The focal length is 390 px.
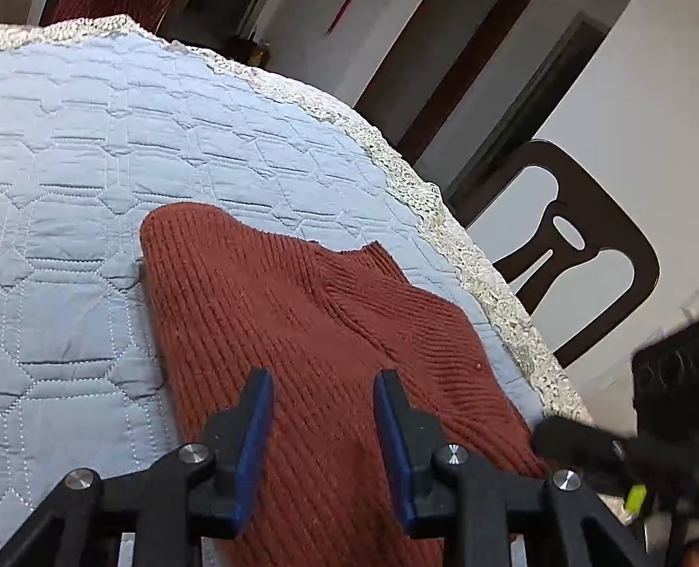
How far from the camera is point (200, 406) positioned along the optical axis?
123mm

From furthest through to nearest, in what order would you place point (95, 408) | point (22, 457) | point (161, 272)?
1. point (161, 272)
2. point (95, 408)
3. point (22, 457)

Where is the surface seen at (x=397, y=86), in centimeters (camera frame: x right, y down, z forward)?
(43.0, -165.4, 295.7)

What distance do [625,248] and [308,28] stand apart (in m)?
2.75

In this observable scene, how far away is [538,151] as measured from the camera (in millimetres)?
687

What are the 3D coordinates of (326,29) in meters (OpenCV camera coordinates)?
(-0.130, -1.803, 2.314)

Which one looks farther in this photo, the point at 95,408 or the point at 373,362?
the point at 373,362

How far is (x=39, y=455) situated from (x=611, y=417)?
1604 millimetres

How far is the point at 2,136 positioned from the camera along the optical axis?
0.17m

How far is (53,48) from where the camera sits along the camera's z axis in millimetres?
271

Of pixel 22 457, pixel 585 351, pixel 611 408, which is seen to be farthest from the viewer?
pixel 611 408

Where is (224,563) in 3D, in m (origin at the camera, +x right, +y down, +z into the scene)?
(-0.044, 0.105, 0.111)

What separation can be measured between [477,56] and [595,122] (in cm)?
183.2

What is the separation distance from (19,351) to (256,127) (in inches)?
12.41

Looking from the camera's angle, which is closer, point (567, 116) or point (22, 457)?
point (22, 457)

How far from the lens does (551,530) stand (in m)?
0.06

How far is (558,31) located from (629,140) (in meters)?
1.79

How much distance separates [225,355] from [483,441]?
0.12 meters

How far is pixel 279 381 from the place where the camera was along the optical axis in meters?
0.14

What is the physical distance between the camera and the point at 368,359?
163 millimetres

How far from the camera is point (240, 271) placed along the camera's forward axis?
174 mm

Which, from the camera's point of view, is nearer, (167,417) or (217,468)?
(217,468)

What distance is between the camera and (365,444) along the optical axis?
128mm
